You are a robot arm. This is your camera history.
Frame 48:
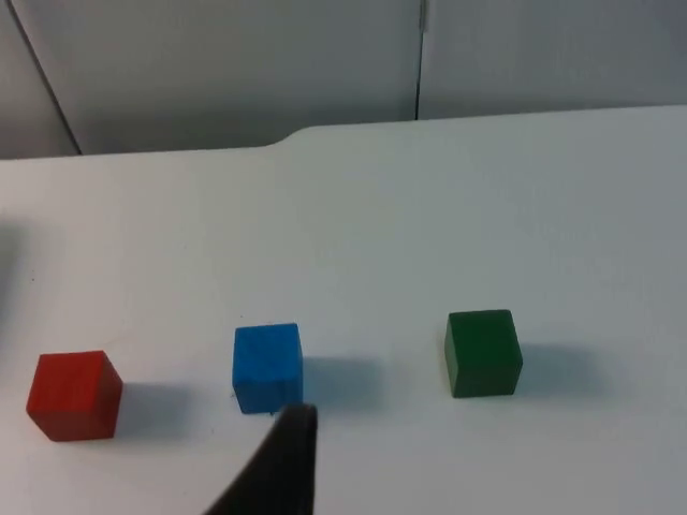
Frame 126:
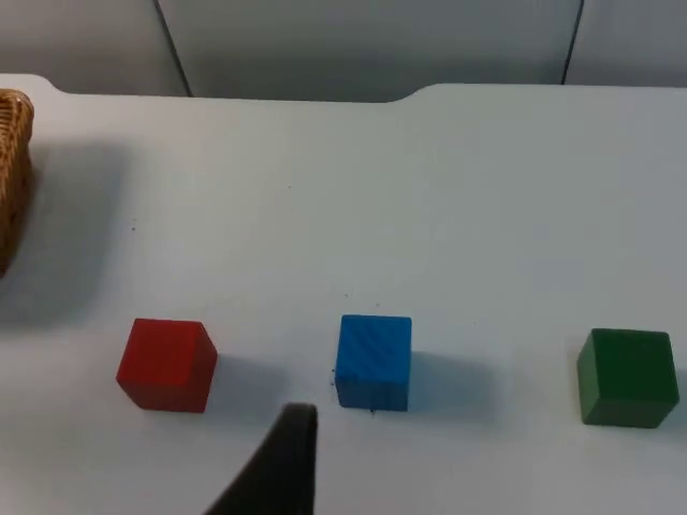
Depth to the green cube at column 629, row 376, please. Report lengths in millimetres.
415
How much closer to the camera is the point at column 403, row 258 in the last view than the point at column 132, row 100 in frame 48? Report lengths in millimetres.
191
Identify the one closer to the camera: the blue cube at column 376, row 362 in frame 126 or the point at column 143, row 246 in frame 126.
blue cube at column 376, row 362 in frame 126
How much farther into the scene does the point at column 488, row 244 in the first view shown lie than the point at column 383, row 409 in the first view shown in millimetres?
101
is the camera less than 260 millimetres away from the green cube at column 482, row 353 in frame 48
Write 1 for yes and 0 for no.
0
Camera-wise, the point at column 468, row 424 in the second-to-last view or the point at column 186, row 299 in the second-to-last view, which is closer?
point at column 468, row 424 in the second-to-last view
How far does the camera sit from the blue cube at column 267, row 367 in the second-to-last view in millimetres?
486
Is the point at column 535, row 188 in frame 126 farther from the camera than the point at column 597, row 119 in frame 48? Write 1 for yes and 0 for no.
0
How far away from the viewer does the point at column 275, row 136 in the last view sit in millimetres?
633
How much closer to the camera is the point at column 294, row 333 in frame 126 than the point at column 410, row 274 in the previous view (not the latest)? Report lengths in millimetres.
89
